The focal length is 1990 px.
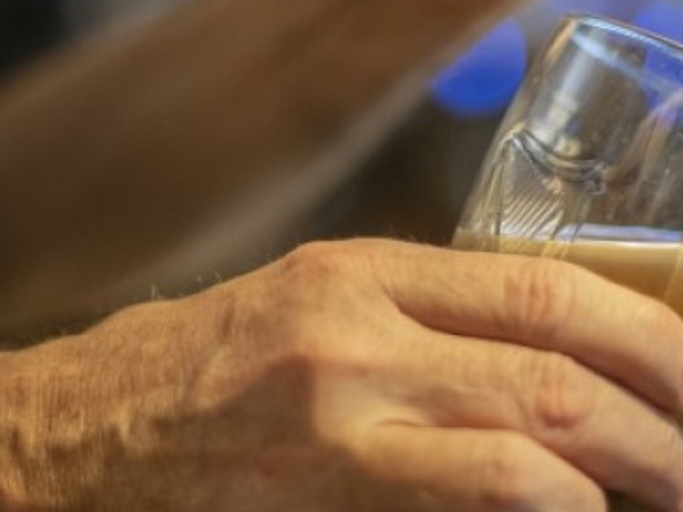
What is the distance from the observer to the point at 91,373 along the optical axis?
0.64 meters

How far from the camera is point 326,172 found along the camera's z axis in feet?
4.46

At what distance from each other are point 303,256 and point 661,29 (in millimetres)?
3549

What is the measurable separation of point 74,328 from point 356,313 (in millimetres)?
256

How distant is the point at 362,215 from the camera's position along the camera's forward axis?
393 centimetres

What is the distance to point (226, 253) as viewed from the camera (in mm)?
1565

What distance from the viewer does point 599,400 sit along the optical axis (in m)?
0.55

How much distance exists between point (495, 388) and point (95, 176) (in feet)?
2.85

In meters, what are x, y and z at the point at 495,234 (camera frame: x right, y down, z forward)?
(0.05, -0.01, 0.62)

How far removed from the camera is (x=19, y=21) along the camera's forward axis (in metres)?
3.78

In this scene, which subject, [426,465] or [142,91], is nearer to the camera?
[426,465]

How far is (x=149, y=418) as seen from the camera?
617mm

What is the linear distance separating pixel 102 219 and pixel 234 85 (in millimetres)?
169

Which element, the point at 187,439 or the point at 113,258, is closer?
the point at 187,439

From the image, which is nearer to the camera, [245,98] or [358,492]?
[358,492]

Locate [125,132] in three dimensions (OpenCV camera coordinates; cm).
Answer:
(-15, -9, 137)

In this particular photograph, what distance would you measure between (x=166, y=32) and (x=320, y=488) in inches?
32.2

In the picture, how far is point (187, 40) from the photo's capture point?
1.33 meters

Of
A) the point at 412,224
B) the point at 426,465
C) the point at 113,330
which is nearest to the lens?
the point at 426,465

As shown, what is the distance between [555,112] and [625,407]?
3.7 inches

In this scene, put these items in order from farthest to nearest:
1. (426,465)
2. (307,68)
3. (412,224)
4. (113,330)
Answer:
(412,224)
(307,68)
(113,330)
(426,465)

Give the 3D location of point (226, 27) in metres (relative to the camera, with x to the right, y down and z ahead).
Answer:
(-0.08, -0.15, 1.30)

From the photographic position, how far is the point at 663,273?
1.94 ft
